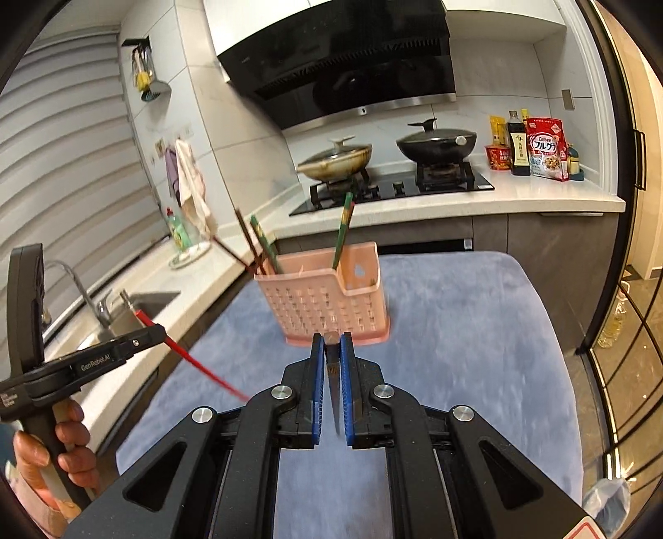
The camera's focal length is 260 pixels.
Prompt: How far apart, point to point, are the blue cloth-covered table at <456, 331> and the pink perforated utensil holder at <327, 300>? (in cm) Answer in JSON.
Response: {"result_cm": 21.0}

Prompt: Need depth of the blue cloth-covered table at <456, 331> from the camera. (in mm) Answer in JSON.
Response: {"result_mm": 368}

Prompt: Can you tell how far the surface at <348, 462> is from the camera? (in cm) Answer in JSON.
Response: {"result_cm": 24.5}

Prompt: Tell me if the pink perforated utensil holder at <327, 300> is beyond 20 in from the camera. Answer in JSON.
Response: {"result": false}

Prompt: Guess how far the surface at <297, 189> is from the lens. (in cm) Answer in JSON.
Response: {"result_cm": 133.4}

